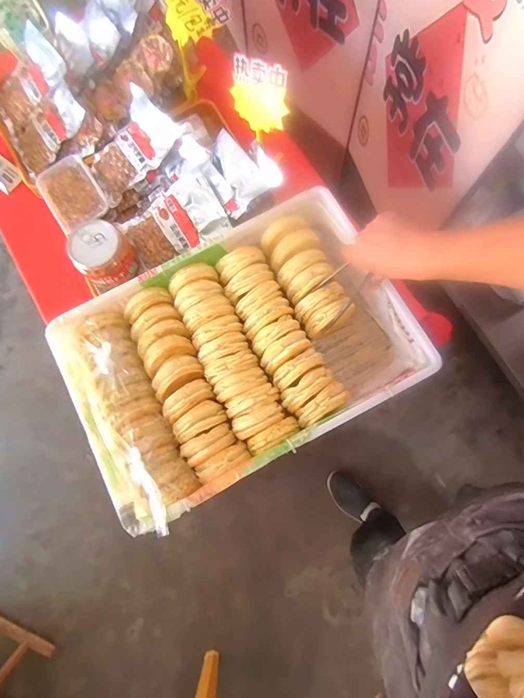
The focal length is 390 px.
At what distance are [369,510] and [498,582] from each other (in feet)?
3.371

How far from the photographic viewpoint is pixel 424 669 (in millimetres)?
442

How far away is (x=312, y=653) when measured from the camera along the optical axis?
139.1 cm

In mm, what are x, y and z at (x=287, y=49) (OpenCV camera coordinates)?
(81, -943, 1207)

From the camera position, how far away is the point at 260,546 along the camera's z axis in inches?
57.25

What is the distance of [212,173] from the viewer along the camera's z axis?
2.602 feet

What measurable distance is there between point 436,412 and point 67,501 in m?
1.485

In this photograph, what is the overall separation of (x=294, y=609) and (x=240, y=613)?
200 millimetres

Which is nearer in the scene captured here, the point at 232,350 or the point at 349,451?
the point at 232,350

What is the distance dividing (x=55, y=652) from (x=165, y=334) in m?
1.383

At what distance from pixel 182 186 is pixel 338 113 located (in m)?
0.734

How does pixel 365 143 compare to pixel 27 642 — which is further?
pixel 27 642

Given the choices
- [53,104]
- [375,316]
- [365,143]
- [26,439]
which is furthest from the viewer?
[26,439]

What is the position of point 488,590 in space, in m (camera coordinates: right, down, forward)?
(0.224, 0.238, 0.394)

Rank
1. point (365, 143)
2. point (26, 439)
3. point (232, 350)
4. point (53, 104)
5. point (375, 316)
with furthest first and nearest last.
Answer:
point (26, 439) → point (365, 143) → point (53, 104) → point (375, 316) → point (232, 350)

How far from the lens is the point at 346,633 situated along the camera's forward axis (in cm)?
139.1

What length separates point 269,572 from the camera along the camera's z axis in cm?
145.0

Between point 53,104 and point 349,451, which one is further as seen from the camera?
point 349,451

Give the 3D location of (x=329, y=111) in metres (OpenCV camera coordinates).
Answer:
(0.220, -0.776, 1.258)

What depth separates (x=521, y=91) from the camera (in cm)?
60.4

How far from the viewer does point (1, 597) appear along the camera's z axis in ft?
4.767

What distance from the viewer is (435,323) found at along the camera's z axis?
919 millimetres

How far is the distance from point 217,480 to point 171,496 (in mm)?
82
